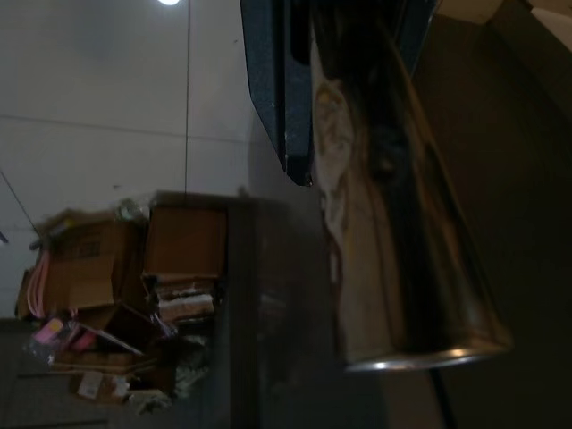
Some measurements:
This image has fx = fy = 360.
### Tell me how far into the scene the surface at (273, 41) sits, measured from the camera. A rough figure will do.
I'd say 62 millimeters.

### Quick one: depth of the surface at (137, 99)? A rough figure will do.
Somewhere near 879 millimeters.

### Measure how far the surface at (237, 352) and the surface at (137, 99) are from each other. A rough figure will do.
It comes to 700 millimeters.

